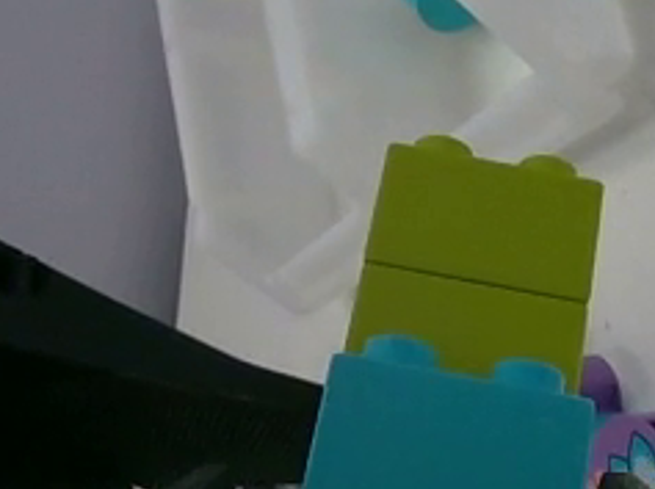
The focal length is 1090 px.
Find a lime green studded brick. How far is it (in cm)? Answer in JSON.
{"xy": [462, 216], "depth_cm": 15.1}
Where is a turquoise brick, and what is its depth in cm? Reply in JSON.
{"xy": [424, 446], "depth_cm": 12.9}
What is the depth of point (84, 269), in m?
0.767
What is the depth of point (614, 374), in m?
0.409
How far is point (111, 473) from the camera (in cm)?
19.7
